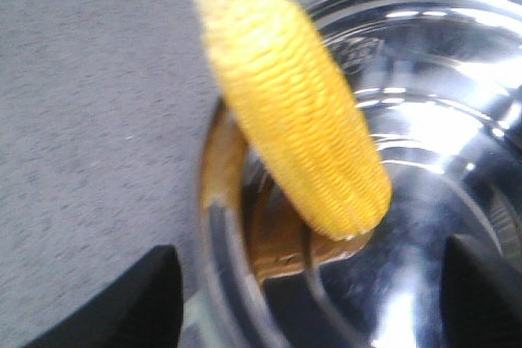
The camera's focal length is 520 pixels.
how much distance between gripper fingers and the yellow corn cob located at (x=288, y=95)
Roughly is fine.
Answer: 81 mm.
